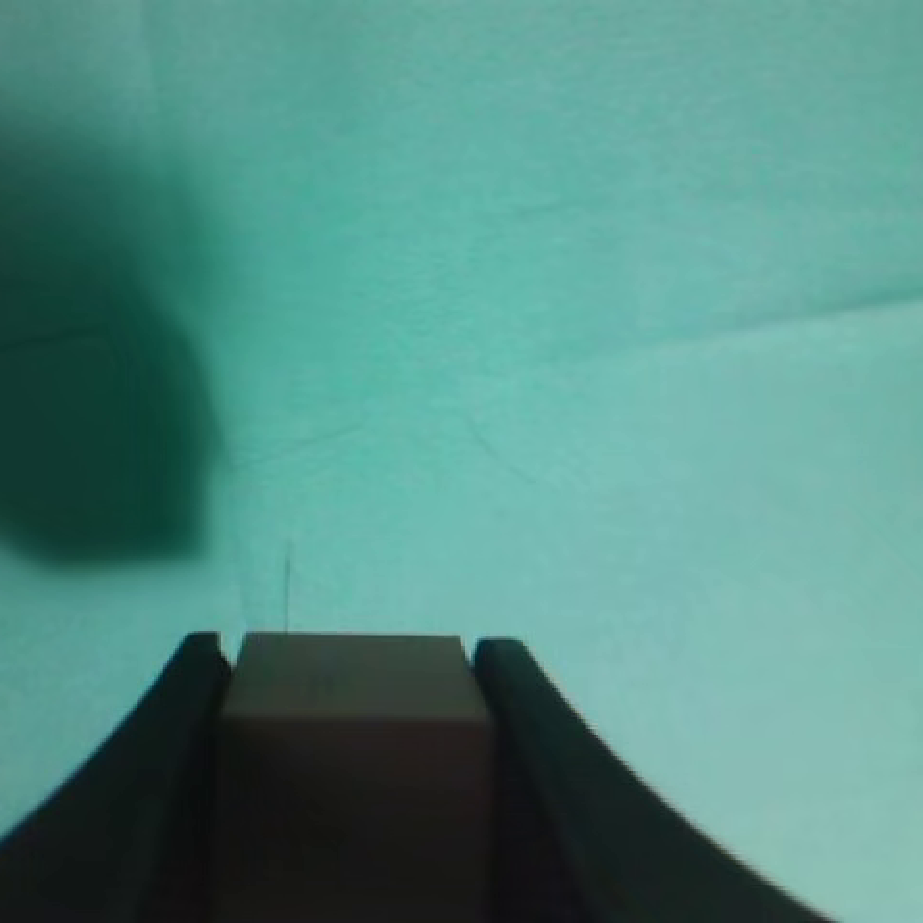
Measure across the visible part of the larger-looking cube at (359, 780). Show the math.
Actual size ~ 2.7 cm
Edge pixels: (220, 777), (491, 783)
Size in pixels = sqrt((491 - 220)**2 + (783 - 777)**2) = 271 px
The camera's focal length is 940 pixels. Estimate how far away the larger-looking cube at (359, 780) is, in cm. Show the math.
Distance from the camera = focal length * actual size / size in pixels = 940 * 2.7 / 271 = 9.4 cm
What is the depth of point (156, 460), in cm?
18.4
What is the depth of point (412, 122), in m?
0.188
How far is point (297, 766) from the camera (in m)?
0.095
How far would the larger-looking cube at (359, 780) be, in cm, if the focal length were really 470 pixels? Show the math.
Distance from the camera = focal length * actual size / size in pixels = 470 * 2.7 / 271 = 4.7 cm
